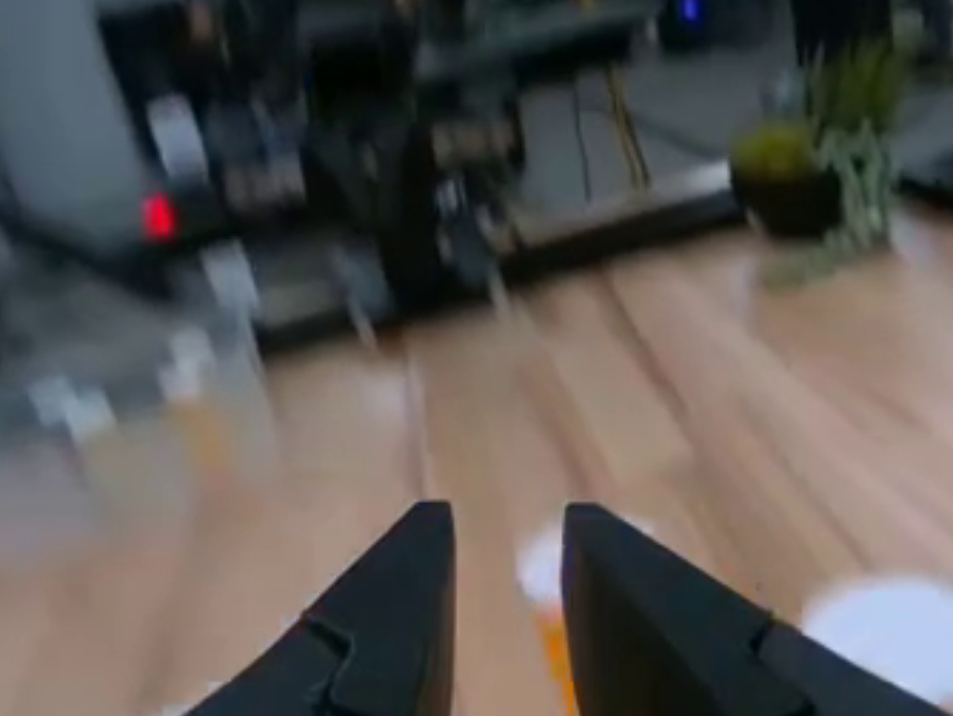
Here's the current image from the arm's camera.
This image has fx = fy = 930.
(1) Robot, how far are your fingertips from the white cap located at <903, 626>?
Solution: The gap is 6.5 inches.
